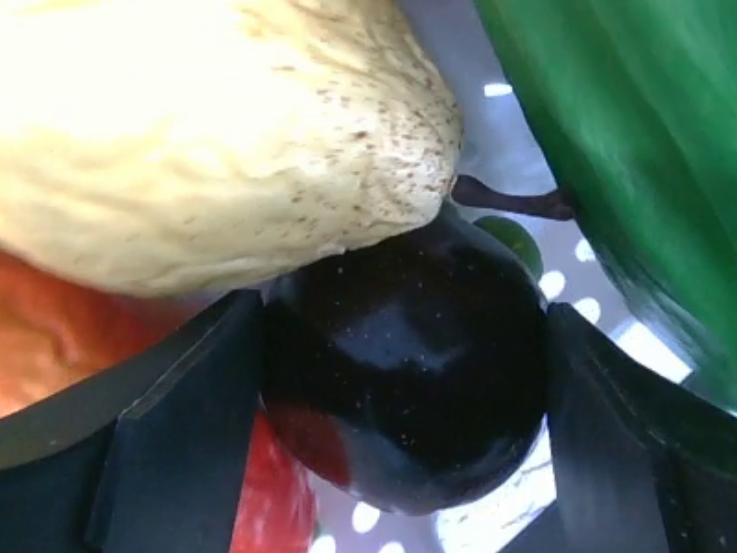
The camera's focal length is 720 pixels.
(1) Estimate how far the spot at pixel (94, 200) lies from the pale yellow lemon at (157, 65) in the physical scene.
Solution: 0.7 in
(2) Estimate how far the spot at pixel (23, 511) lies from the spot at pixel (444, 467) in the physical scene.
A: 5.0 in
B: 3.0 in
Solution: B
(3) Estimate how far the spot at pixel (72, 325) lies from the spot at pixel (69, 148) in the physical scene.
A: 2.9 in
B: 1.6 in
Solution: B
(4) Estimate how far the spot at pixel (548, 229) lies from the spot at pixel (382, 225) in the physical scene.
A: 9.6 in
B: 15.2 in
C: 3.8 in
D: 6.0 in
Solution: C
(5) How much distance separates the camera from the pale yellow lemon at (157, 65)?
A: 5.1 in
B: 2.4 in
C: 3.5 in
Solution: C
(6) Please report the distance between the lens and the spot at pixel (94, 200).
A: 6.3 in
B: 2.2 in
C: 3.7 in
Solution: C
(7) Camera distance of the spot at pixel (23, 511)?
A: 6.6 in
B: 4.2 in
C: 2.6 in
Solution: C
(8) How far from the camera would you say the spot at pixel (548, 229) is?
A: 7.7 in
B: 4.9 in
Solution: A
